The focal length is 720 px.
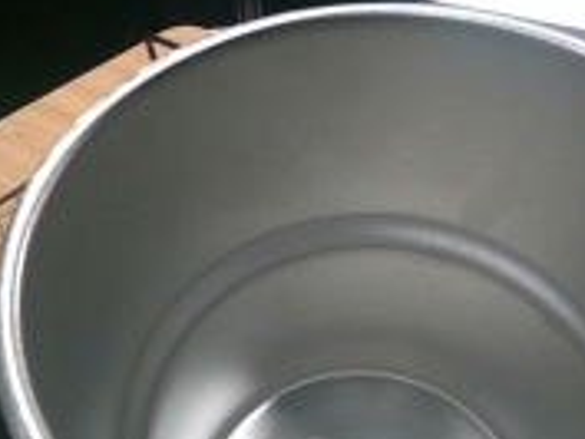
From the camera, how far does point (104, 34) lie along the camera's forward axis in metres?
1.50

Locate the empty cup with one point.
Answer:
(414,374)

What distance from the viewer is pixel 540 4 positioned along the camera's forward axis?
190.3 centimetres

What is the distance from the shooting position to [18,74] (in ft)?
4.48

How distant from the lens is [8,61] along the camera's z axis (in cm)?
134.2

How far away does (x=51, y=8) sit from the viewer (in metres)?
1.38
